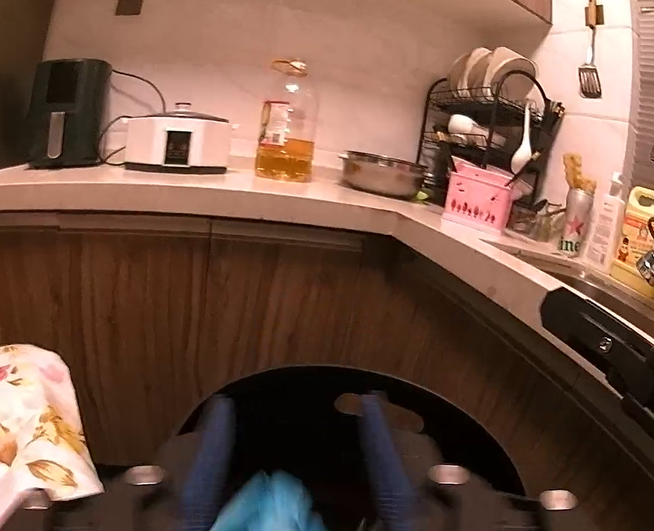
- pixel x=399, y=77 vs pixel x=348, y=394 nearer: pixel x=348, y=394
- camera-to-pixel x=162, y=60 distance: 97.2 cm
- pixel x=330, y=11 depth estimate: 106.4 cm
